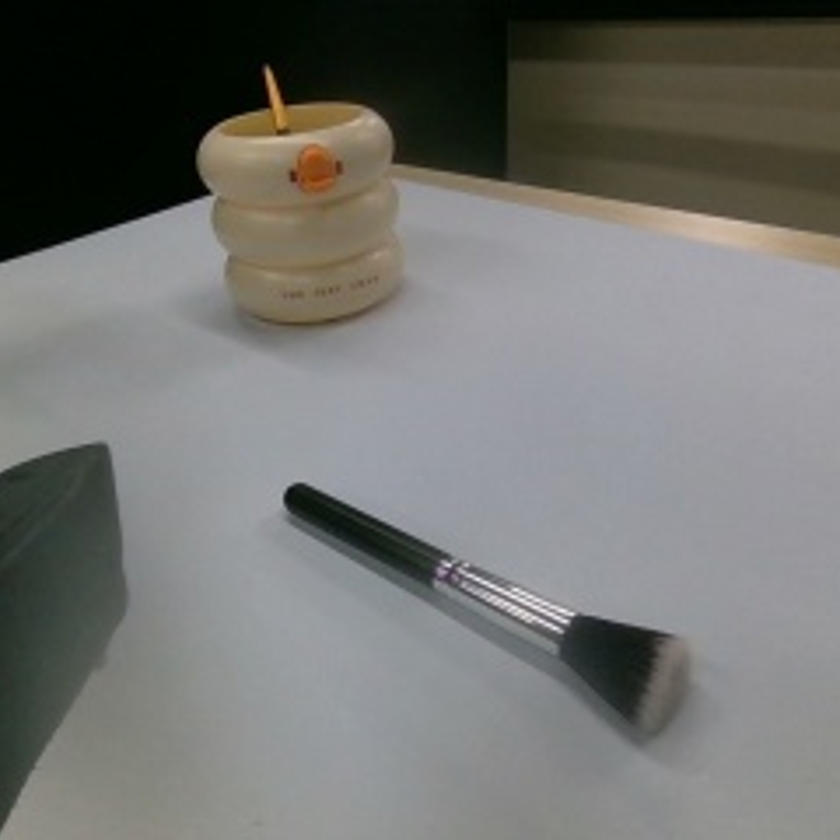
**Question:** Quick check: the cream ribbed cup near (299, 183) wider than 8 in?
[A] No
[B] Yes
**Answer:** [A] No

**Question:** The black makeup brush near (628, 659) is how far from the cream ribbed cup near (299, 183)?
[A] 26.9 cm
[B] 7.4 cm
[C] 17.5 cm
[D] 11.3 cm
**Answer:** [A] 26.9 cm

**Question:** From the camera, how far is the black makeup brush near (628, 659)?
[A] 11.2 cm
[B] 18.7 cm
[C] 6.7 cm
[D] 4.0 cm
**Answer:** [B] 18.7 cm

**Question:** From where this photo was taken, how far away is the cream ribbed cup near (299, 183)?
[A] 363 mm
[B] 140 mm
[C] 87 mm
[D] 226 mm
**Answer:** [A] 363 mm

